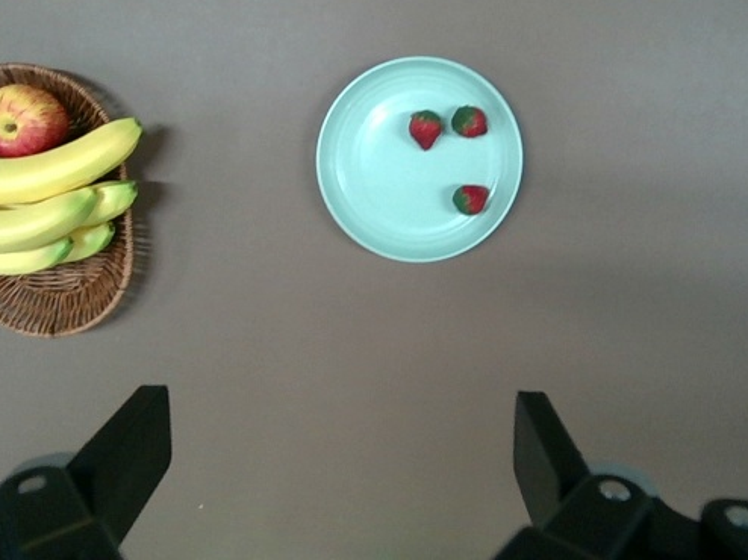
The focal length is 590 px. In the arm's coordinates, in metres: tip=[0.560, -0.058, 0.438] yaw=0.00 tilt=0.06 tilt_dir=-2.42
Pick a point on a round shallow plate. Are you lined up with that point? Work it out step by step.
Round shallow plate: at (386, 189)
Going straight down, the gripper lands at: (389, 210)
Offset right in the picture ≈ -0.003 m
Offset up in the picture ≈ 0.021 m
Picture right, in the arm's axes = (cos(yaw), sin(yaw)) = (cos(0.00), sin(0.00)) = (1.000, 0.000)
Picture up, in the arm's axes = (-sin(yaw), cos(yaw)) = (0.000, 1.000)
Move = offset right × picture right + offset up × picture up = -0.003 × (1.000, 0.000) + 0.021 × (0.000, 1.000) = (-0.003, 0.021) m
Target = tip + move = (0.560, -0.058) + (-0.003, 0.021) = (0.557, -0.037) m
Distance to move = √((-0.003)² + 0.021²) = 0.021 m
Lined up (within 0.02 m)? 0.021 ≥ 0.02, so no
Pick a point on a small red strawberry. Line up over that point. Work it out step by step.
Small red strawberry: at (424, 121)
Going straight down, the gripper lands at: (389, 210)
Offset right in the picture ≈ 0.035 m
Offset up in the picture ≈ 0.088 m
Picture right, in the arm's axes = (cos(yaw), sin(yaw)) = (cos(0.00), sin(0.00)) = (1.000, 0.000)
Picture up, in the arm's axes = (-sin(yaw), cos(yaw)) = (0.000, 1.000)
Move = offset right × picture right + offset up × picture up = 0.035 × (1.000, 0.000) + 0.088 × (0.000, 1.000) = (0.035, 0.088) m
Target = tip + move = (0.560, -0.058) + (0.035, 0.088) = (0.595, 0.030) m
Distance to move = √(0.035² + 0.088²) = 0.095 m
Lined up to begin with (within 0.02 m)? 0.095 ≥ 0.02, so no
